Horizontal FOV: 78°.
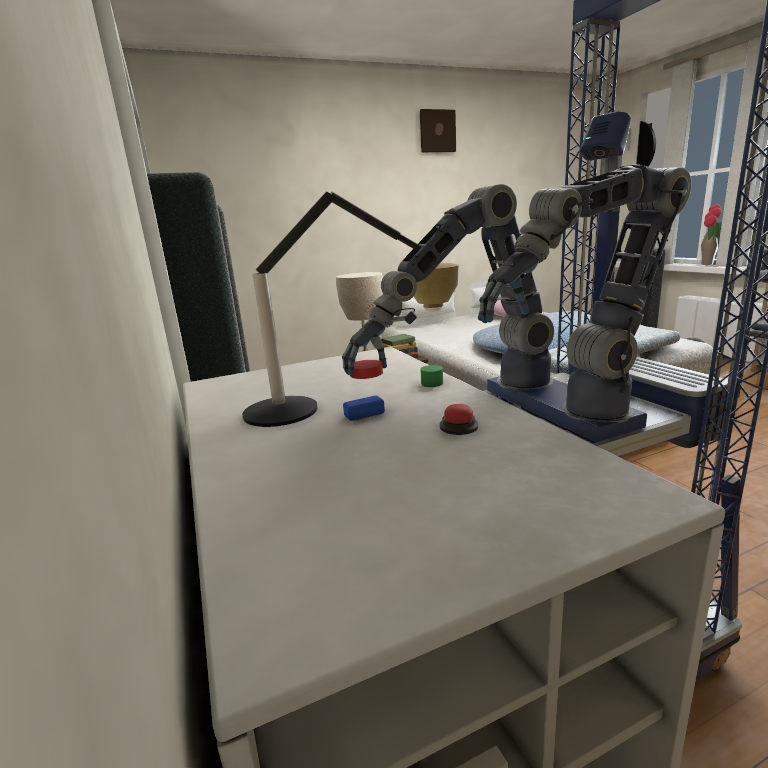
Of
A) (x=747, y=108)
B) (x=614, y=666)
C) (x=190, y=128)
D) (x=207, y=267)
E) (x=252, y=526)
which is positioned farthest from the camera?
(x=747, y=108)

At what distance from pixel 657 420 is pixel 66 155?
49.70 inches

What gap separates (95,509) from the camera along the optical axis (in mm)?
332

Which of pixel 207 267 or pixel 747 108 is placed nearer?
pixel 207 267

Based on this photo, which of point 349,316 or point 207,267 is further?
point 349,316

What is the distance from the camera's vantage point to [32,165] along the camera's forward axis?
35.3 cm

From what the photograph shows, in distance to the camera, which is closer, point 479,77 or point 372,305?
point 372,305

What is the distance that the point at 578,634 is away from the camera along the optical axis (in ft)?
2.681

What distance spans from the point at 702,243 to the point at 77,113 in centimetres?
503.0

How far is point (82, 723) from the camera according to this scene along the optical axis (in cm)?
23.1

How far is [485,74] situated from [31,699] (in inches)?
207.01

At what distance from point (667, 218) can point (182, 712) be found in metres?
1.210

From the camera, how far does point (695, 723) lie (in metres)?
1.356

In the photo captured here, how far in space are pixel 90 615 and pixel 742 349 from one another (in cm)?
141.9

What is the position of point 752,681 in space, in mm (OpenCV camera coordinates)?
(1134, 916, 1462)

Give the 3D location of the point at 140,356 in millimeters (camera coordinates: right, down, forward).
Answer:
(-413, -47, 805)

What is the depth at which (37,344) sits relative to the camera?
0.918 ft

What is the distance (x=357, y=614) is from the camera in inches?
23.48

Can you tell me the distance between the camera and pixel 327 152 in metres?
4.018

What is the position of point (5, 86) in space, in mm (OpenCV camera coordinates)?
(-258, -203, 324)

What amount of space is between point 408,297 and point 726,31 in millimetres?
4689

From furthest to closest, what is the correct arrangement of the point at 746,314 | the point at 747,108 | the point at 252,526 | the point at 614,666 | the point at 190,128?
the point at 747,108 → the point at 190,128 → the point at 746,314 → the point at 614,666 → the point at 252,526

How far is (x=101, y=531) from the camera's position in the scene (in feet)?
1.101
